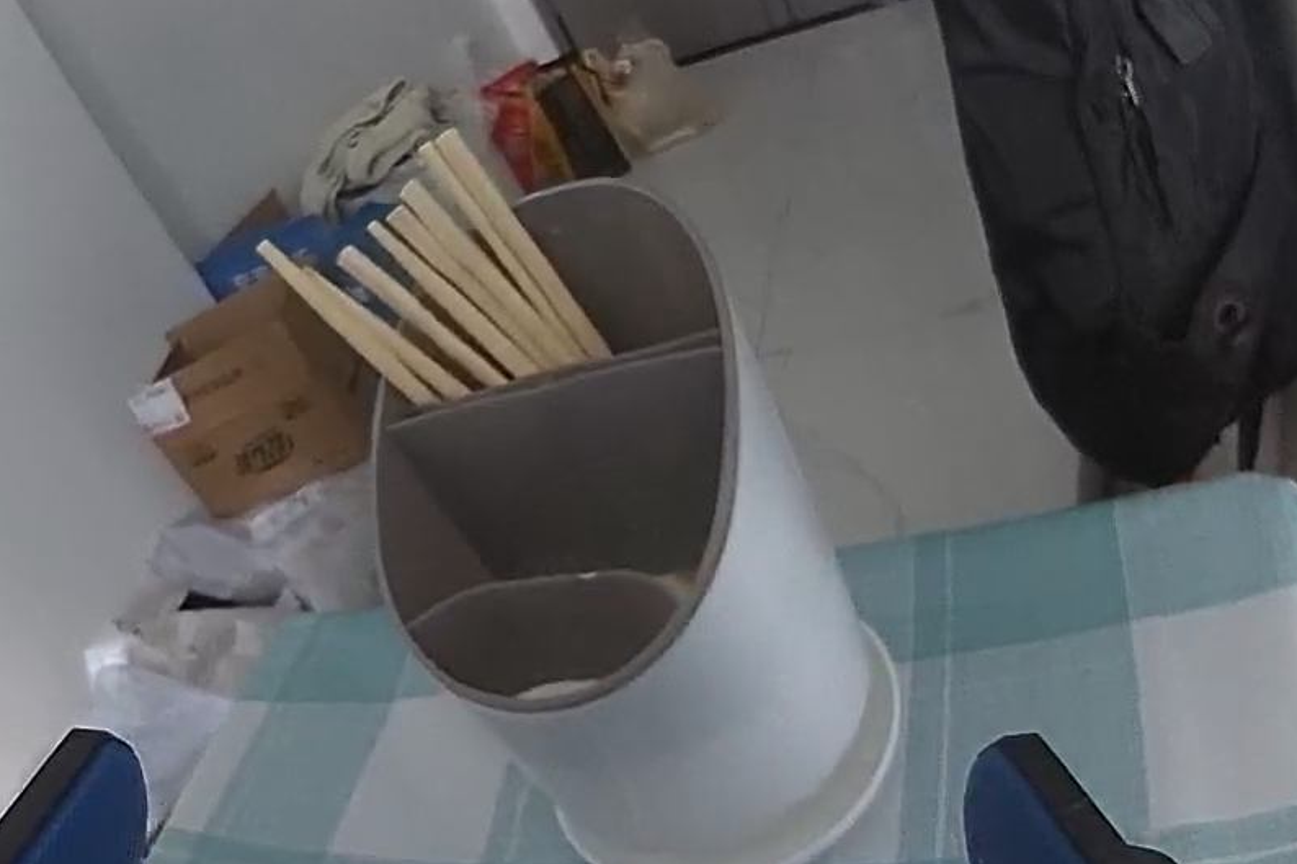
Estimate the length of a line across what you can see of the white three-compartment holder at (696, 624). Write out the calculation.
Actual size ≈ 10.8 cm
Opposite edges: (409, 645), (801, 474)
Size in pixels = √((801 - 409)² + (645 - 474)²) = 428 px
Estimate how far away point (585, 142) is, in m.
1.975
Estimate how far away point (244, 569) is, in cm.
124.4
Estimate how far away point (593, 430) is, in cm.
25.9
